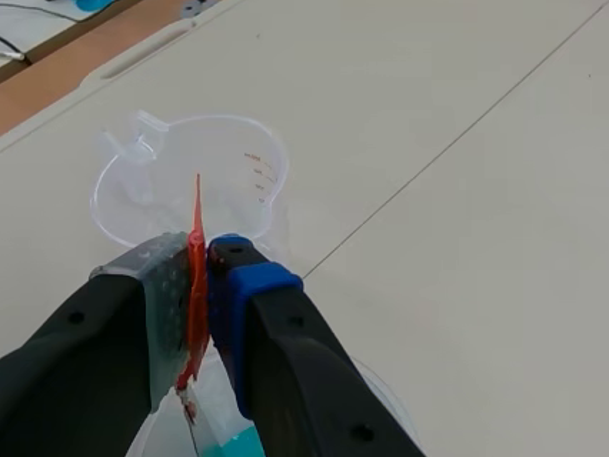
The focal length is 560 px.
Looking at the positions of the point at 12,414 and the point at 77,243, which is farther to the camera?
the point at 77,243

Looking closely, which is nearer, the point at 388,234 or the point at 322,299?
the point at 322,299

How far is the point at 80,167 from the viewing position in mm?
396

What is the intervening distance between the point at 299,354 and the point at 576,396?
0.241 meters

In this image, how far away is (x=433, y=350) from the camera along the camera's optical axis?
292 mm

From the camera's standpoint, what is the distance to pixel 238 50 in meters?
0.472

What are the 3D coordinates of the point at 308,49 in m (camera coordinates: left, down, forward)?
(-0.002, -0.147, 0.466)

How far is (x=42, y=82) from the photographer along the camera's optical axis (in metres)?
0.852

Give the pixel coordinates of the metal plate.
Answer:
(208, 437)

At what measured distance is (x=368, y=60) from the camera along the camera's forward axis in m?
0.451

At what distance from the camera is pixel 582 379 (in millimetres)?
279

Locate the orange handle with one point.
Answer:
(196, 212)

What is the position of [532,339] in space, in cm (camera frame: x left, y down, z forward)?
(-11.6, 5.7, 29.3)

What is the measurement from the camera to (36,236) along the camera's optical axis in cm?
35.9

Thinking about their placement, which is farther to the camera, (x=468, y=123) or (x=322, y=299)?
(x=468, y=123)

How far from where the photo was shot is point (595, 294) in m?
0.307

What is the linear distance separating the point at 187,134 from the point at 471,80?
0.233 meters

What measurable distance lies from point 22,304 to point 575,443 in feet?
1.003

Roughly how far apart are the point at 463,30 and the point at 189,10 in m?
0.619
